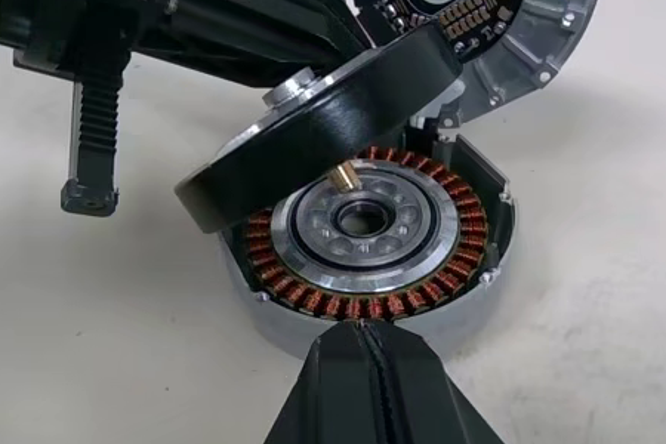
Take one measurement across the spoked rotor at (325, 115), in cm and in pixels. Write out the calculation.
Actual size ≈ 7.8 cm
Endpoints: (182, 202), (446, 43)
Size in the image = √((446 - 182)² + (202 - 43)²) = 308 px
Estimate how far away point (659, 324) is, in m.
0.181
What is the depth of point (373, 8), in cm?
19.8
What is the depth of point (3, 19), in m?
0.129
